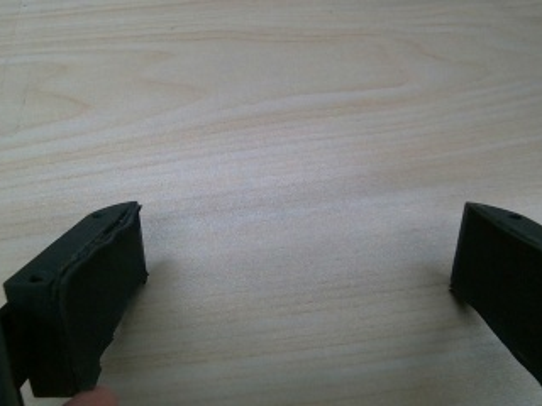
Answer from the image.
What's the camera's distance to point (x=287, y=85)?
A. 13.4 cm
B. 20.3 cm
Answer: A
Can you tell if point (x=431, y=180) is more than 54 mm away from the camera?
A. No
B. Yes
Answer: B
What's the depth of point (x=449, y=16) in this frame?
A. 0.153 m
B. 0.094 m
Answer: A
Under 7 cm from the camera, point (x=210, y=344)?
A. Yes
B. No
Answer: B
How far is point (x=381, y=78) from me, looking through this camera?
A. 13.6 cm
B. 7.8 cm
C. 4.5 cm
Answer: A
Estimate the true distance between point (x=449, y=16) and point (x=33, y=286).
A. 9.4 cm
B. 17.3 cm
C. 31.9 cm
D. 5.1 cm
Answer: B
